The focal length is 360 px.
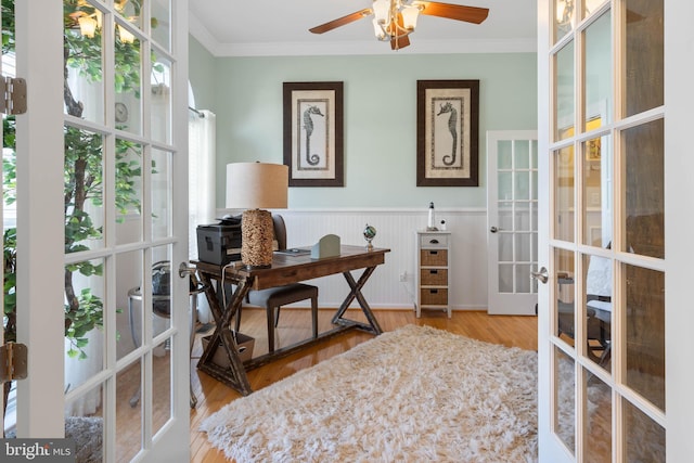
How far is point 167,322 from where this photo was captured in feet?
4.26

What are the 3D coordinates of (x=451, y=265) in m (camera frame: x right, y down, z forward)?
(1.11, 0.36, 3.78)

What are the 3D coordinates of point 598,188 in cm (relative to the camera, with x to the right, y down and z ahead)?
(71, -12, 101)

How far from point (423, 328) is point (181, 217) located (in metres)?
2.37

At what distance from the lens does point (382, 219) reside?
3.88 metres

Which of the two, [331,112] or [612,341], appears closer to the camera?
[612,341]

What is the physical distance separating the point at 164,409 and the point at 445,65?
393cm

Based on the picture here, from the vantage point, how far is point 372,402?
191 cm

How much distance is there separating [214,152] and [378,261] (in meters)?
2.10

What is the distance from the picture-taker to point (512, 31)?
3621mm

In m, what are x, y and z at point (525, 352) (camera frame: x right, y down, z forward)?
(1.29, 0.88, 2.58)

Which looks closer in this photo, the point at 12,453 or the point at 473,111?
the point at 12,453

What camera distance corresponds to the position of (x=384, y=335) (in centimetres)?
297

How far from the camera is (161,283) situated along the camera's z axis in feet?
4.14

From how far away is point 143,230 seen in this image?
3.79 ft

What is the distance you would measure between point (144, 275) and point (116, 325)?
183mm

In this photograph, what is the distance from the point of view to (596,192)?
101 centimetres

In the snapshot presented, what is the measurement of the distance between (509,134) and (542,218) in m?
2.72

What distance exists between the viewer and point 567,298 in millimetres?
1163

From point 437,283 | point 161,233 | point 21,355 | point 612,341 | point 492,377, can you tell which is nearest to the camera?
point 21,355

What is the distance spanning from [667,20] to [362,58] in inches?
137

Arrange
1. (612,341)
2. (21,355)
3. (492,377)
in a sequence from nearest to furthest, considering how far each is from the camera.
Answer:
(21,355), (612,341), (492,377)

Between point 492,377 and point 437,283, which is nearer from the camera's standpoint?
point 492,377
